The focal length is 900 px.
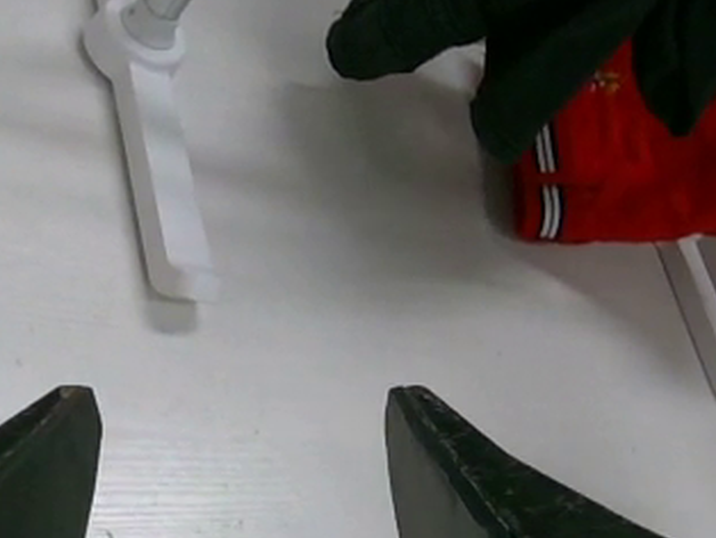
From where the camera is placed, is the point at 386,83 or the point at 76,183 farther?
the point at 386,83

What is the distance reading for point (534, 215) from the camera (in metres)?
0.678

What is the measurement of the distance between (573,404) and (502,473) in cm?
54.6

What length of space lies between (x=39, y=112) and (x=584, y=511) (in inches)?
17.76

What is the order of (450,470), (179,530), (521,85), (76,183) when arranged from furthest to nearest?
(521,85)
(76,183)
(179,530)
(450,470)

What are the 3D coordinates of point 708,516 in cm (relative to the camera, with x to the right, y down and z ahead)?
(24.7, 17.6, 65.0)

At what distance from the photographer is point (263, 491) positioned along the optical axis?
1.437ft

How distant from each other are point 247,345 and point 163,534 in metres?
0.122

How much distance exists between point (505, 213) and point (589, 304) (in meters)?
0.096

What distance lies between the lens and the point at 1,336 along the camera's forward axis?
15.63 inches

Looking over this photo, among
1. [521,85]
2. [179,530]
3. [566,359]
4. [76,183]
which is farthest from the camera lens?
[566,359]

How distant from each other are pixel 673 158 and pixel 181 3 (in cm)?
38.3

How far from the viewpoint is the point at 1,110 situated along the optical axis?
0.467 m

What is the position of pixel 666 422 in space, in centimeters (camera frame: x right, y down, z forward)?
(22.9, 11.6, 68.5)

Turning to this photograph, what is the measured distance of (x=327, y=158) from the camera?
61.3 centimetres

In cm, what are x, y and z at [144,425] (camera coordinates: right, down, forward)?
(-10.2, 7.5, 41.7)

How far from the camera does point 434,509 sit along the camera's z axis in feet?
0.360

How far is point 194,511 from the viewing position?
0.409 meters

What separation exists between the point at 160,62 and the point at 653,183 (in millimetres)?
372

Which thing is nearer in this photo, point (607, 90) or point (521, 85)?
point (521, 85)

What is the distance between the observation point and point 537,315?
65.8 cm

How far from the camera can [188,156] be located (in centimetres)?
50.3

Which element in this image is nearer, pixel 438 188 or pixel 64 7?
pixel 64 7
